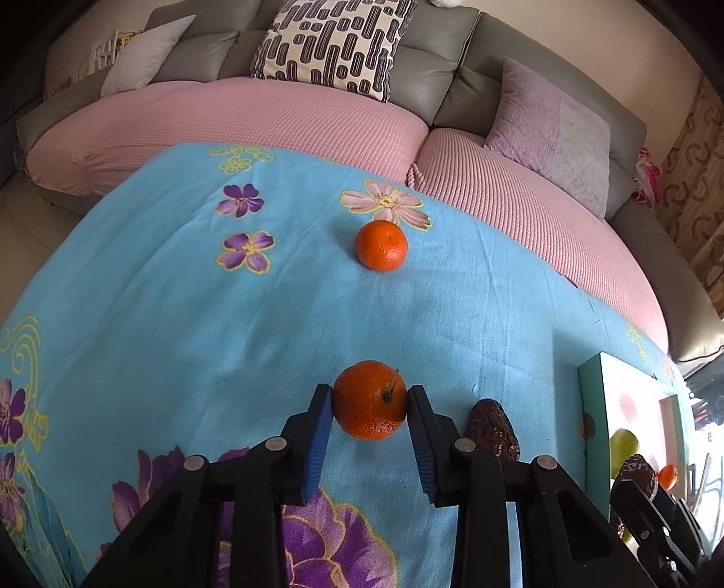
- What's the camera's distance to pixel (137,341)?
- about 4.7 inches
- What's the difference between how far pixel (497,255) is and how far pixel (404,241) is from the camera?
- about 2.4 inches
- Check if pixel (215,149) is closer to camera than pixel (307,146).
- yep
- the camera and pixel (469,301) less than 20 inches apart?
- yep
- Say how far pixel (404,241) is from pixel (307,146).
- about 9.2 inches
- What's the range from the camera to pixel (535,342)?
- about 8.0 inches
